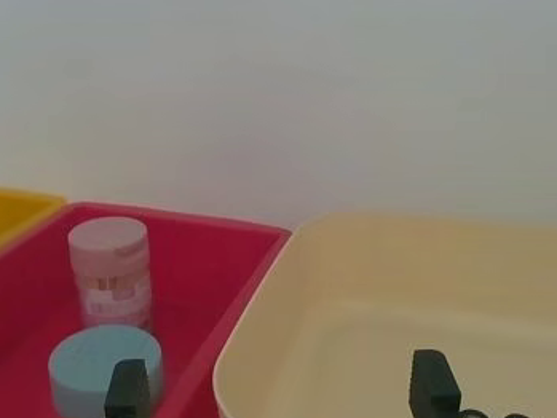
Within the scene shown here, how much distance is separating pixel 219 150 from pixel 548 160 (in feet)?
0.852

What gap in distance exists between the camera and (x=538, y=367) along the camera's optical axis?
0.420m

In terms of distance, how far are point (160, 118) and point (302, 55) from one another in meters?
0.138

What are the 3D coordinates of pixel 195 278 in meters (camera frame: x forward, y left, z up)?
(0.458, 0.061, -0.051)

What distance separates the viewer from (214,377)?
0.273m

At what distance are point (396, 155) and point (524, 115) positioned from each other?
97mm

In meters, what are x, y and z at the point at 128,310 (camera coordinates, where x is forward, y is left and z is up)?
(0.393, 0.096, -0.065)

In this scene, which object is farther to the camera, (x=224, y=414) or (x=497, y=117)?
(x=497, y=117)

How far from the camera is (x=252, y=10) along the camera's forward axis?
1.607 ft

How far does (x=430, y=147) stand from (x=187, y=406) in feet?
0.999

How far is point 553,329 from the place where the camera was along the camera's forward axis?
0.450m

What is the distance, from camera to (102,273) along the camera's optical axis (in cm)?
37.9

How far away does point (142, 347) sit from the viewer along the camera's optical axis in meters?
0.278

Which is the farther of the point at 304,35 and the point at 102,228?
the point at 304,35

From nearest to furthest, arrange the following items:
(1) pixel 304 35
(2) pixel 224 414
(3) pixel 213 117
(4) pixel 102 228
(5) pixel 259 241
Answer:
(2) pixel 224 414 < (4) pixel 102 228 < (5) pixel 259 241 < (1) pixel 304 35 < (3) pixel 213 117

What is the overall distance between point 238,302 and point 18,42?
14.16 inches

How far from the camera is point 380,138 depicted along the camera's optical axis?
50.0 cm

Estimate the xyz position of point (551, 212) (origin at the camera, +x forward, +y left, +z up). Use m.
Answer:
(0.485, -0.208, -0.003)

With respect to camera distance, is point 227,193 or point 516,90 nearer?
point 516,90

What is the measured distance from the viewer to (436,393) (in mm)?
155

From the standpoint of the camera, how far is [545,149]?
1.538 ft

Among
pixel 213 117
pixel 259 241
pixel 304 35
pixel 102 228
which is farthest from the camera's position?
pixel 213 117
